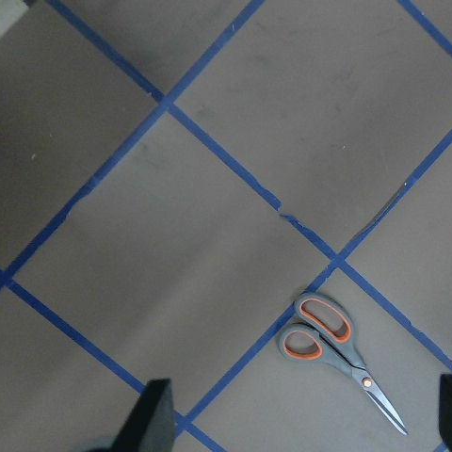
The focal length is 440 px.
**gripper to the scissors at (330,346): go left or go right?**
right

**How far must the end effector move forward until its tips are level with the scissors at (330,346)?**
296 millimetres

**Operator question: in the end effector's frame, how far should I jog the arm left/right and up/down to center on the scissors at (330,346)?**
right 49 millimetres; down 99 millimetres

